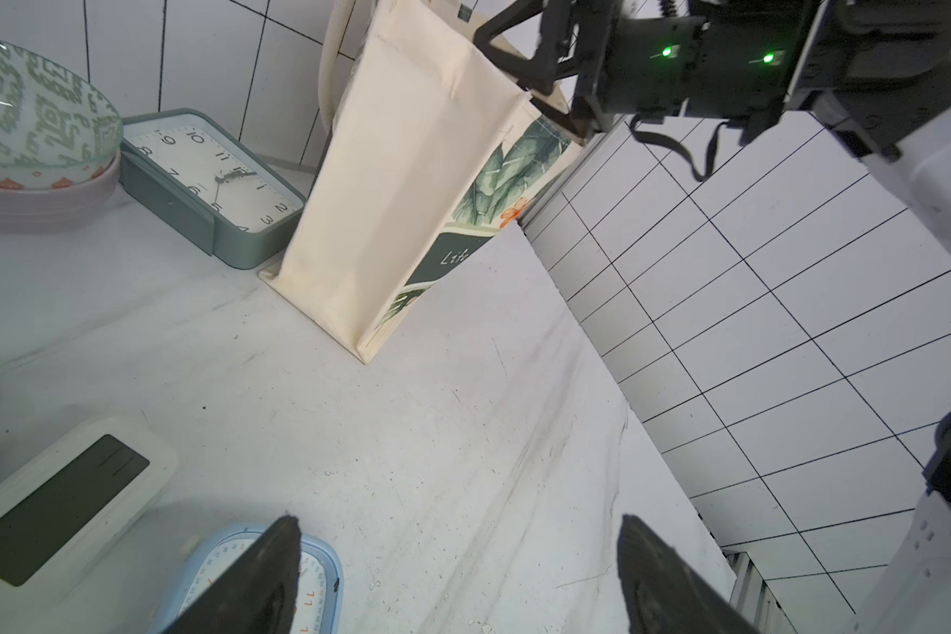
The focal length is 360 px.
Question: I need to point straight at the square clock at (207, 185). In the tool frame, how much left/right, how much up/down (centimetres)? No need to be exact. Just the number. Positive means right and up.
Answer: (-22, 5)

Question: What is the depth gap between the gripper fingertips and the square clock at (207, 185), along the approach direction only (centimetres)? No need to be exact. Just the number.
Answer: 28

